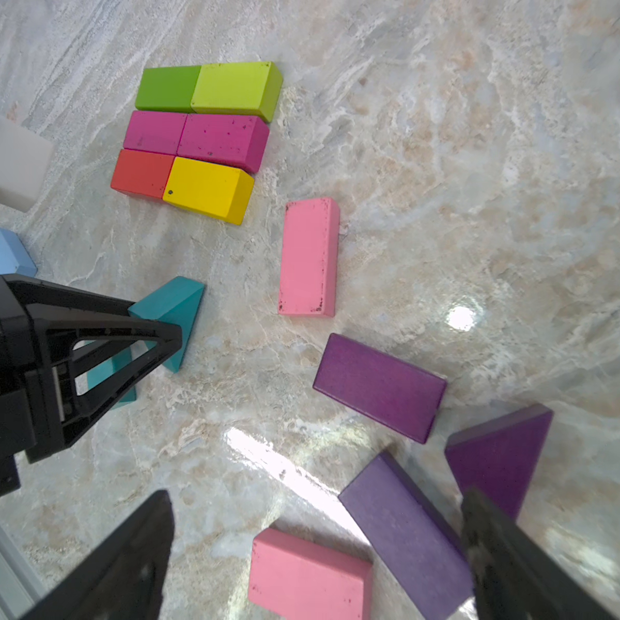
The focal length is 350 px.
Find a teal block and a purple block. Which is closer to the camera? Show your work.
Teal block: at (170, 304), depth ~ 21.8 cm
Purple block: at (390, 390), depth ~ 16.2 cm
Comparison: 16.2 < 21.8
Answer: purple block
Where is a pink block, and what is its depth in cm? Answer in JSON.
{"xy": [308, 582], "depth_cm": 16.5}
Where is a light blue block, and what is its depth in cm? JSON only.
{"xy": [8, 257], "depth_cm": 31.1}
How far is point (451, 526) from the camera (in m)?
0.158
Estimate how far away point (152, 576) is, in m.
0.083
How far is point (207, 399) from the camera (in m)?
0.221
